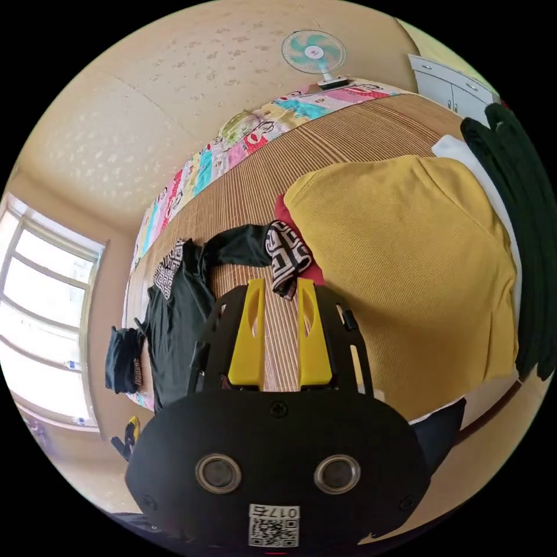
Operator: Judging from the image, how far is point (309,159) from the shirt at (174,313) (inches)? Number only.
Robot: 24
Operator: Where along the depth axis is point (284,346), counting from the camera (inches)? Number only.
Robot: 11
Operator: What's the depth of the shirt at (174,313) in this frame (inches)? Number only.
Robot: 18
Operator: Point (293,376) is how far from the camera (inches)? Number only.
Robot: 10
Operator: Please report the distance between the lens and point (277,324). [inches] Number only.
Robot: 11
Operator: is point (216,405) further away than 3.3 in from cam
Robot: no
